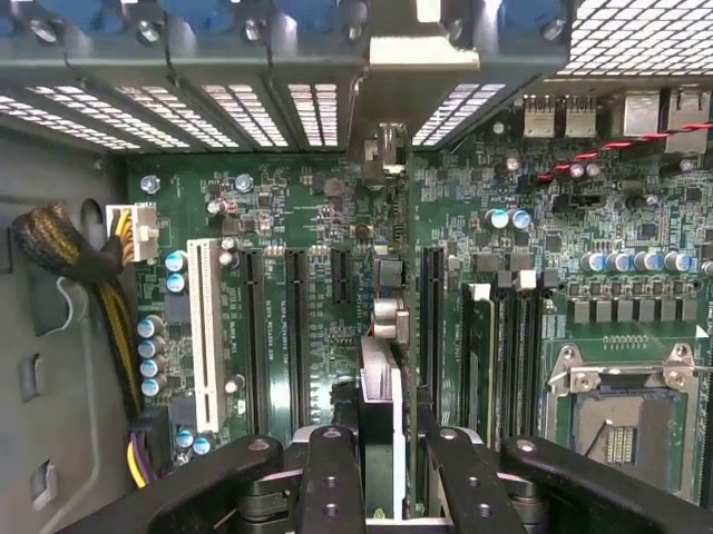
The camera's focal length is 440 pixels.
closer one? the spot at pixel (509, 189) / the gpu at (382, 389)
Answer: The gpu at (382, 389).
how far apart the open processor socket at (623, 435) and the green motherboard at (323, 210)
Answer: About 183 millimeters.
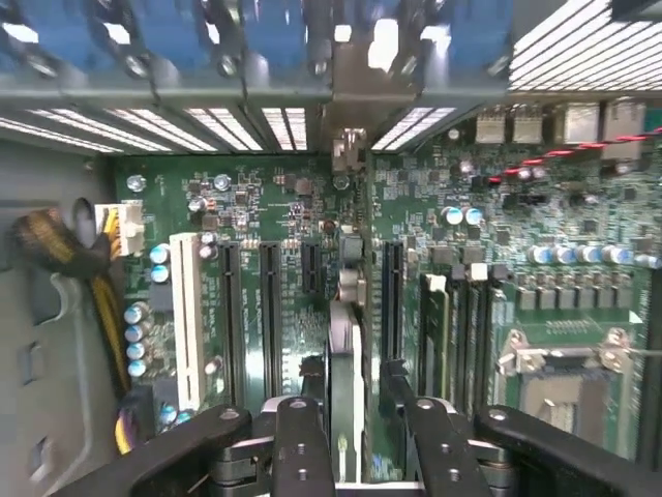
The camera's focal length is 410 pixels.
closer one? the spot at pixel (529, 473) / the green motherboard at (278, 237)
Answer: The spot at pixel (529, 473).
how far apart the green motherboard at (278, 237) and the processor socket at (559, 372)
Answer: About 166 millimeters.
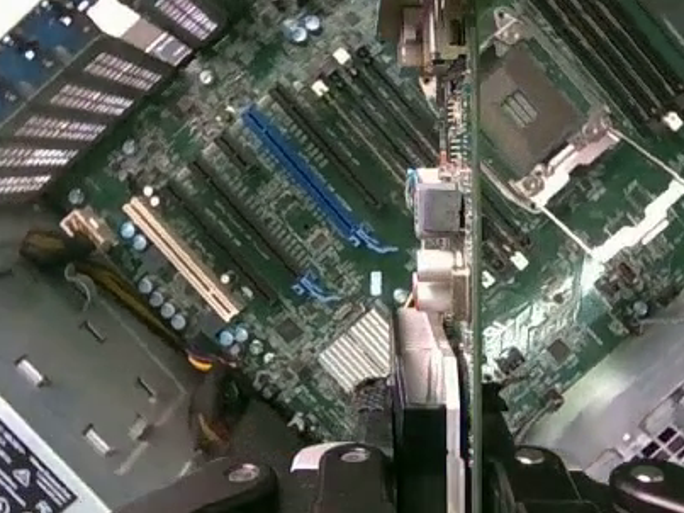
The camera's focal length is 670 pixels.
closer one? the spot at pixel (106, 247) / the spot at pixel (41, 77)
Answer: The spot at pixel (41, 77).
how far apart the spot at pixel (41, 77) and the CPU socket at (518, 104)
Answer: About 241 millimeters.
